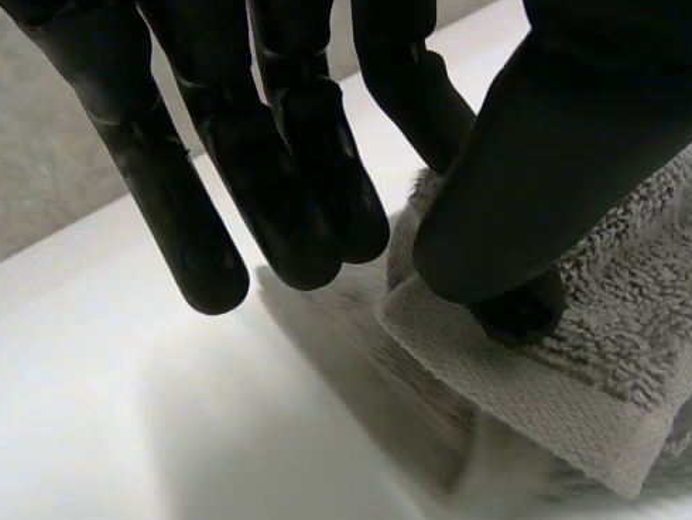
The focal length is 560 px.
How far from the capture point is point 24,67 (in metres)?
0.51

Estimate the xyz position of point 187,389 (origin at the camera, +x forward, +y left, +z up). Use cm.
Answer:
(27.0, 7.7, -6.3)

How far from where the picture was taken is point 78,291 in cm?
39.4

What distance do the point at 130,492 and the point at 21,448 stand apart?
0.270 feet

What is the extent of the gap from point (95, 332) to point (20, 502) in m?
0.12

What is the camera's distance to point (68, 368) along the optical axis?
319 millimetres

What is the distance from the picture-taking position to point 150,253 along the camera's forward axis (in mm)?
405

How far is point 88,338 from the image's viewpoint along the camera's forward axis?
1.112 ft

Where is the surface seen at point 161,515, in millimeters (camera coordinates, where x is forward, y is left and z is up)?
(210, 71, -99)

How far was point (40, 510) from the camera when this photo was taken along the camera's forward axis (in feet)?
0.76

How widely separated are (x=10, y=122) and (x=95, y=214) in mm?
104

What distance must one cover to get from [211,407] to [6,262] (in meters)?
0.38

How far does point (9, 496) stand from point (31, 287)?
0.808ft

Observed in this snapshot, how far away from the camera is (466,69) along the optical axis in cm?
53.3

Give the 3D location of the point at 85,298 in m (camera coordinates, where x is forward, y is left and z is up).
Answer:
(0.384, 0.177, -0.027)

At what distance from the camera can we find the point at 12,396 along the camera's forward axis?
31.1 cm

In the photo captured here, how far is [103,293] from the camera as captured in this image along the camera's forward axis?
1.251 feet
